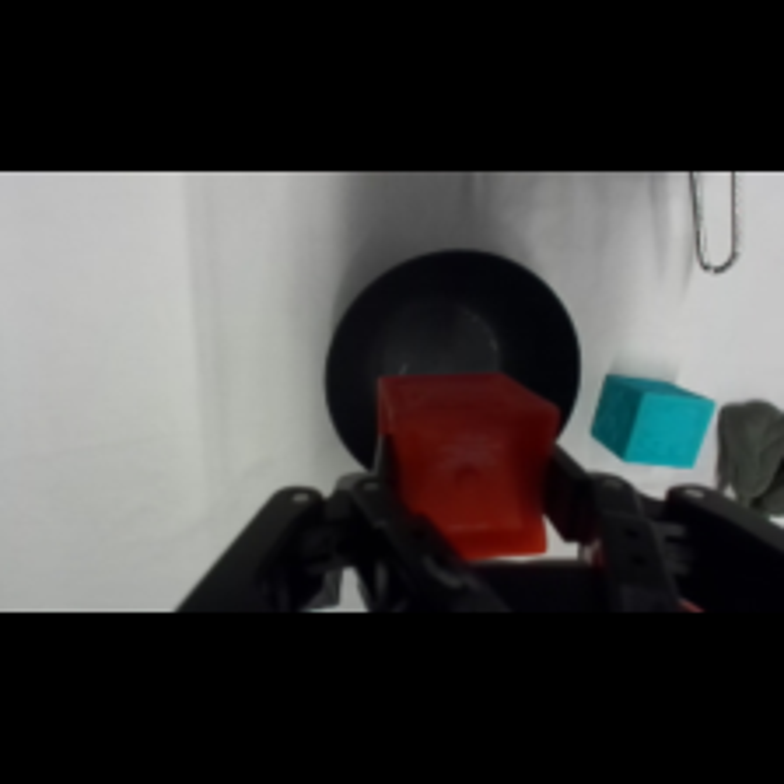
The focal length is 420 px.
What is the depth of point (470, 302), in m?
0.33
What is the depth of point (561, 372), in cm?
29.9
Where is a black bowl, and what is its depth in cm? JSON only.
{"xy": [453, 341], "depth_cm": 33.9}
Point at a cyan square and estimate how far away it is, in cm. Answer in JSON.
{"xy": [652, 421], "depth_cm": 31.5}
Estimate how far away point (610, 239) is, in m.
0.33
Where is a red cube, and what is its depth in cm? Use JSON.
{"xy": [463, 460], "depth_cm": 13.5}
